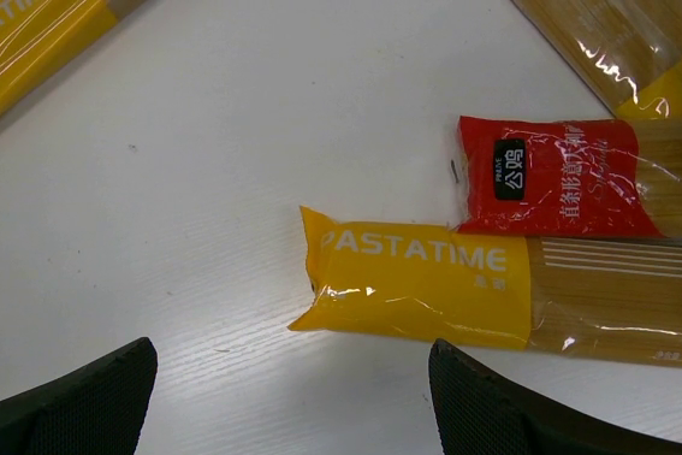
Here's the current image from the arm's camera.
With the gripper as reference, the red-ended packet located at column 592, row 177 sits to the right.
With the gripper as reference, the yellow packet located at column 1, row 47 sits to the left.
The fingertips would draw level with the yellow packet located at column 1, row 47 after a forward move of 26.2 cm.
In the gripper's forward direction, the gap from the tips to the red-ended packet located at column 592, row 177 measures 16.8 cm.
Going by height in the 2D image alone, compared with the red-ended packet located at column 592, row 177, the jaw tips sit lower.
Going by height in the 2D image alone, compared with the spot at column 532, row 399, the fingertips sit higher.
